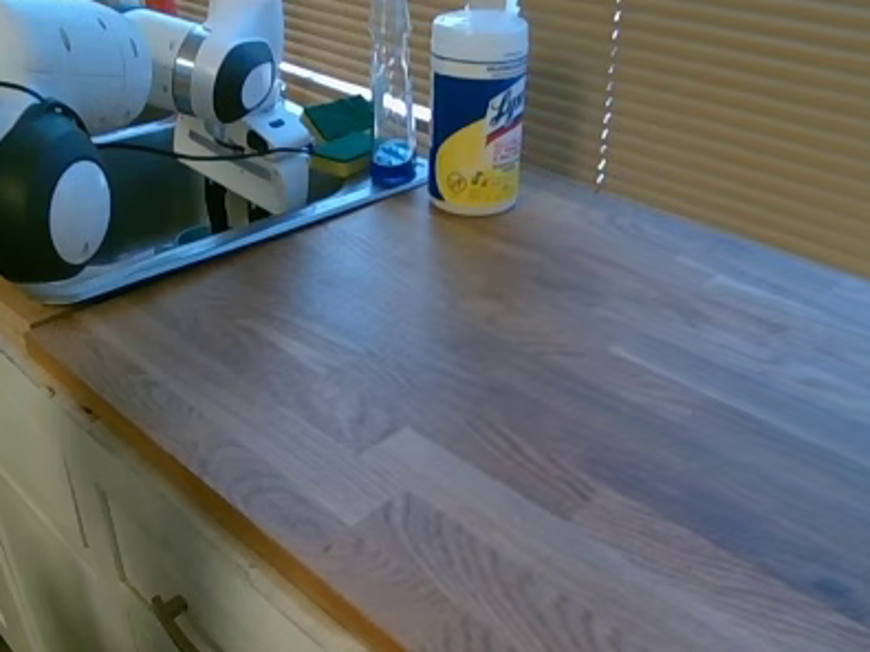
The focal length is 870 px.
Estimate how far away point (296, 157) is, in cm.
101.6
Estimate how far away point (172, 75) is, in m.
0.87
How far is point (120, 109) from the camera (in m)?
0.67
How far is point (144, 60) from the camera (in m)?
0.67
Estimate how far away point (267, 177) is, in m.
1.03
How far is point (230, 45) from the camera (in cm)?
87.3
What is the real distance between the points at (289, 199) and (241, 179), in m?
0.08
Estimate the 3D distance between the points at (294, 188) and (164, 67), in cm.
20.6
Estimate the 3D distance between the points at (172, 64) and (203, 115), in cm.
5.7
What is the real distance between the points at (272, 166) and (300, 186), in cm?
4.4
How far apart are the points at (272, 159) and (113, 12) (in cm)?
34.2
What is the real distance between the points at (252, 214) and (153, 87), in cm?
38.2
